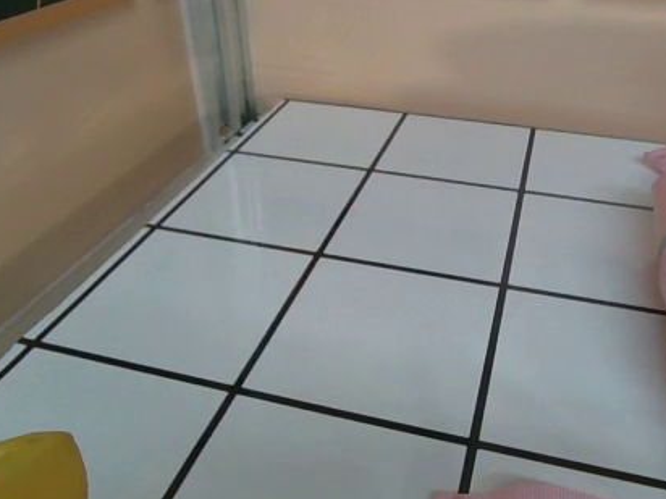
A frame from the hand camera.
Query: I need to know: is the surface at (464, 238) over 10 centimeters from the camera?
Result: Yes.
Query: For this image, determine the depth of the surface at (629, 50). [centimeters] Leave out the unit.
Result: 42.8
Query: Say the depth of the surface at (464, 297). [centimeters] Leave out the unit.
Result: 31.3
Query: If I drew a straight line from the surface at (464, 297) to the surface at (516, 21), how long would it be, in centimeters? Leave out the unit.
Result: 23.9
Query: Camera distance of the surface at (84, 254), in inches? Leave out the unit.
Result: 17.0
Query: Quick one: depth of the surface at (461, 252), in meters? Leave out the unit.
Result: 0.344
